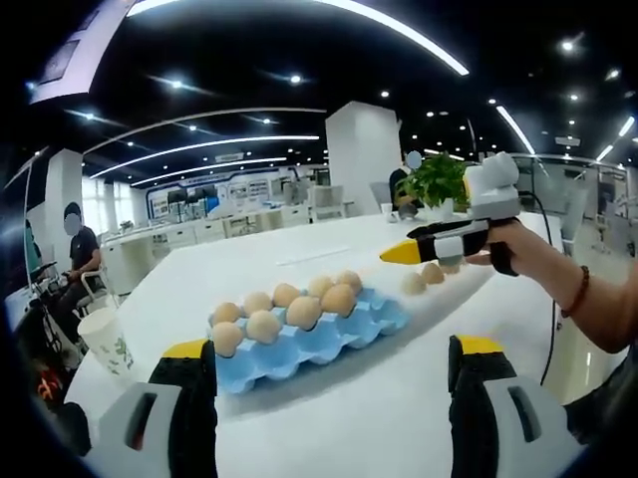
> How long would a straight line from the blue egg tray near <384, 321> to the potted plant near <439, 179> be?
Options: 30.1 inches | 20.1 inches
30.1 inches
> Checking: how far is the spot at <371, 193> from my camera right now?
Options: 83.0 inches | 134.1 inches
134.1 inches
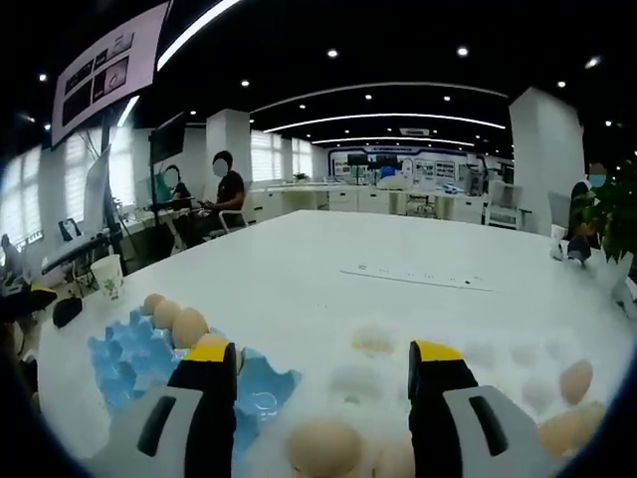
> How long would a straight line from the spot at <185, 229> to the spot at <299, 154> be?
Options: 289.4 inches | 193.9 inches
193.9 inches
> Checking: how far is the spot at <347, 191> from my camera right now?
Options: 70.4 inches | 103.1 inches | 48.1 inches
103.1 inches
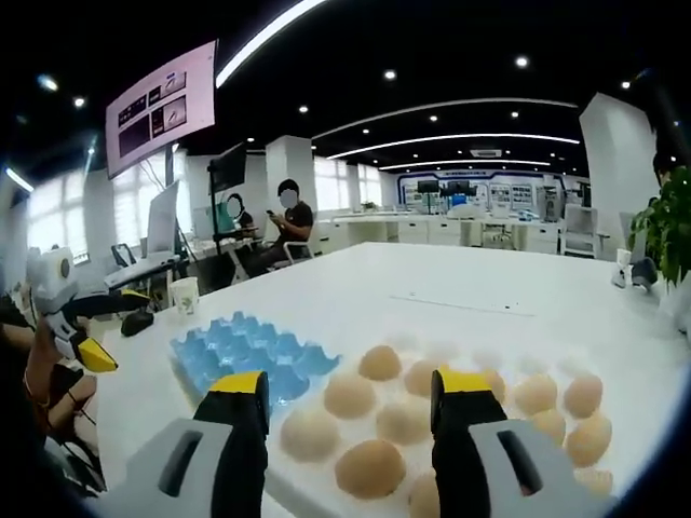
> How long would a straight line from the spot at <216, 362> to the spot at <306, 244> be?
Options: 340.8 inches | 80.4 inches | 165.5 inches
80.4 inches
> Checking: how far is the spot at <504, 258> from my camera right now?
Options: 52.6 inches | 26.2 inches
26.2 inches
